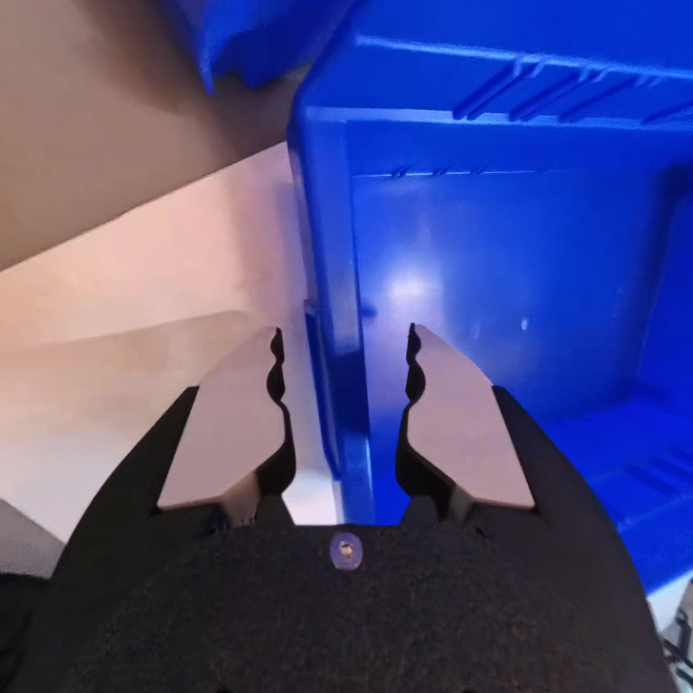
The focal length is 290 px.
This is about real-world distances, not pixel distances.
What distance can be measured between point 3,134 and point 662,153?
0.314m

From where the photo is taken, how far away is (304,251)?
0.384 ft

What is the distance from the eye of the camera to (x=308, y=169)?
88 mm

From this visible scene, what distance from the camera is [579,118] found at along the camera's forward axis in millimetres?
112

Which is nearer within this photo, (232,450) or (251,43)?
(232,450)

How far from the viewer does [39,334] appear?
125mm

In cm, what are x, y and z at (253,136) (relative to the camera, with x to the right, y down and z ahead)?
(-4.1, -9.3, 12.9)

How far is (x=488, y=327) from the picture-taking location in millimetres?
194

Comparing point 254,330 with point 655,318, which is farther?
point 655,318

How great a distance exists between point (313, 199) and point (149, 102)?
8.9 cm

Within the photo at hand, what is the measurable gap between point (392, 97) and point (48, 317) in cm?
15.8

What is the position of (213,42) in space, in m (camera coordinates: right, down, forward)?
(-0.039, -0.090, 0.086)

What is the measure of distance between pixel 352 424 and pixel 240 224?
0.105 meters

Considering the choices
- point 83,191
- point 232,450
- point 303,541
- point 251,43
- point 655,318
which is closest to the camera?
point 303,541

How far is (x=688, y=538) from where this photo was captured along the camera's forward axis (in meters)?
0.148

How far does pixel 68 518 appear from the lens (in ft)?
0.491

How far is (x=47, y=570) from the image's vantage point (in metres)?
0.155
